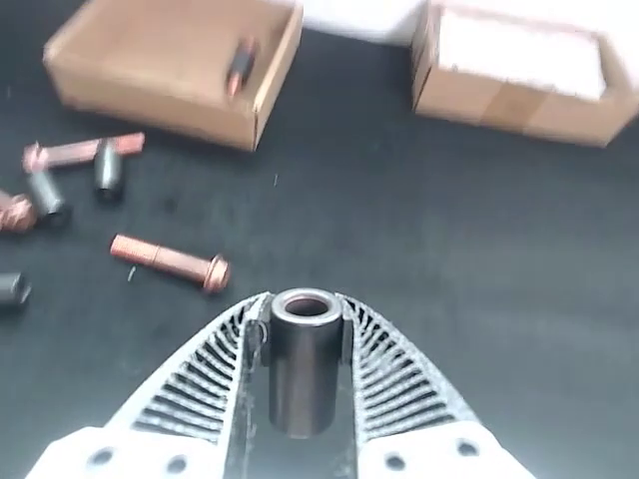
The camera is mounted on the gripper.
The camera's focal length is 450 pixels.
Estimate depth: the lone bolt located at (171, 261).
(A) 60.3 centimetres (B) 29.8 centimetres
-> B
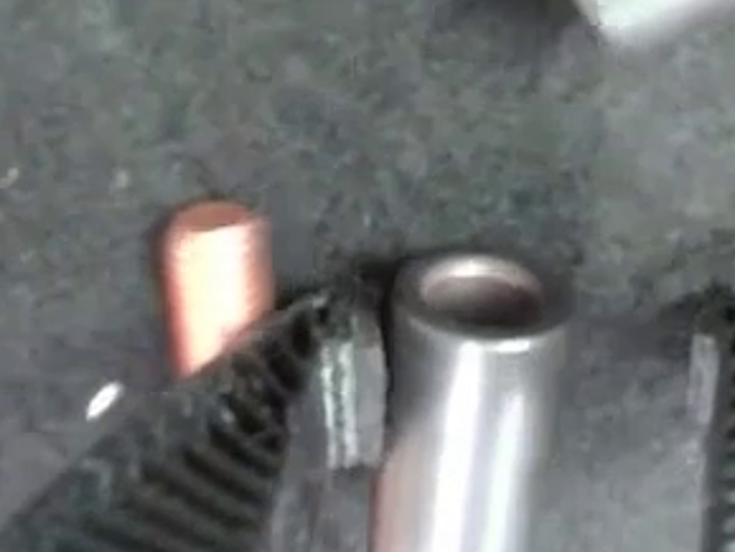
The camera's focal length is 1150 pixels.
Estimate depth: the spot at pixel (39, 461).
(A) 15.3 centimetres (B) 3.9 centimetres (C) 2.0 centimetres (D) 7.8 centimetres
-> A
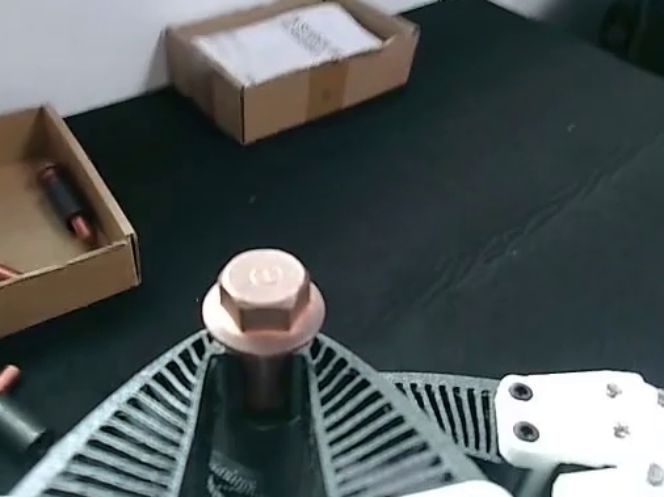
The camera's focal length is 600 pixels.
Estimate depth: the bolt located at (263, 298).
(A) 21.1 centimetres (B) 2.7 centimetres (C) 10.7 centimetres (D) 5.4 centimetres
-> C
